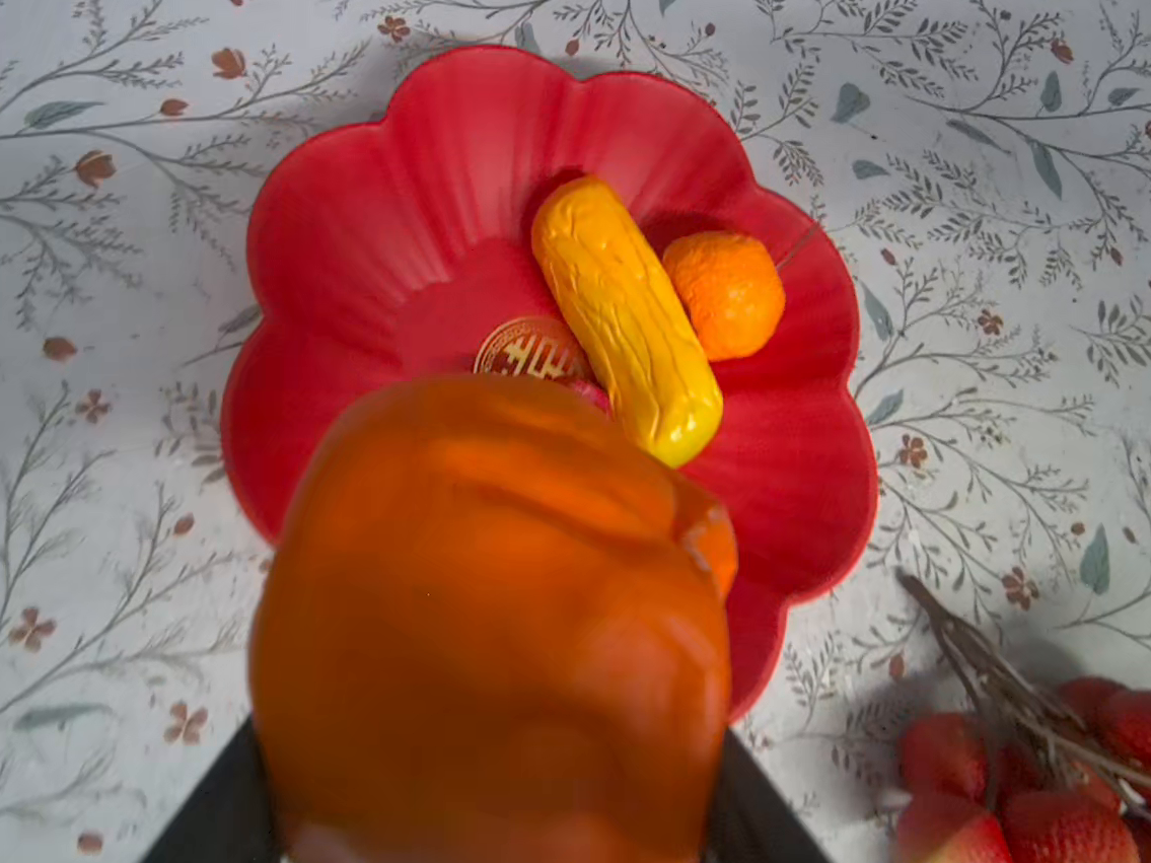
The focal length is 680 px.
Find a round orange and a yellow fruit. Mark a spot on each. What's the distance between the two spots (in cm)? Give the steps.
Round orange: pixel (723, 270), depth ~ 26.7 cm
Yellow fruit: pixel (608, 283), depth ~ 27.4 cm
Difference in the image plane ~ 4.4 cm
Depth difference = 27.4 - 26.7 = 0.7 cm
Distance = sqrt(difference in the image plane**2 + depth difference**2) = sqrt(4.4**2 + 0.7**2) = 4.5 cm
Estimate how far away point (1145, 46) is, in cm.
44.8
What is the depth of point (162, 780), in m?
0.237
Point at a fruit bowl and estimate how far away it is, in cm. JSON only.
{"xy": [391, 266], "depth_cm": 29.2}
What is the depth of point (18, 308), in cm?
26.7
